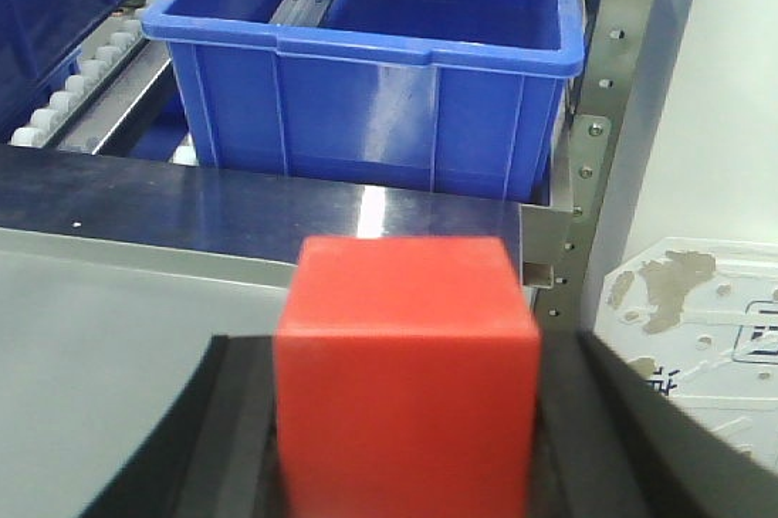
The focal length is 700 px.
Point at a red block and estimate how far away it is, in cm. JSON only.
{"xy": [408, 335], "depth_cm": 8.4}
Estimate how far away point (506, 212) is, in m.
0.598
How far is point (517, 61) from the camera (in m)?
0.531
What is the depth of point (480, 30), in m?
0.916
